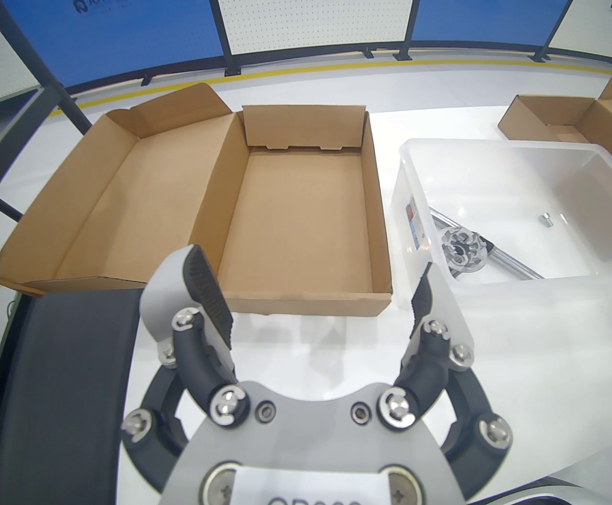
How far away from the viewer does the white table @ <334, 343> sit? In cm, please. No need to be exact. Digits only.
26
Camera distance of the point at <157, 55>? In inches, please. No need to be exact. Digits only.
50
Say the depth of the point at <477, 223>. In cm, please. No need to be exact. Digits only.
32
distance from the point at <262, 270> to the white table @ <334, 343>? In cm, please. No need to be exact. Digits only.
13
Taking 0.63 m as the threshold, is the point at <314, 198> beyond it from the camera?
nope
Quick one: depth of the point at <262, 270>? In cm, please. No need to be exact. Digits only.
31
